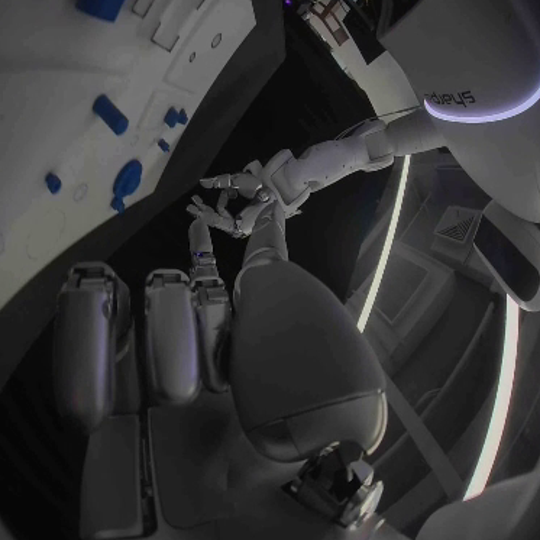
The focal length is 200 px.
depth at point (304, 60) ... 1169 mm
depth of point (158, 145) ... 285 mm
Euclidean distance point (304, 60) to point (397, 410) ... 2678 mm
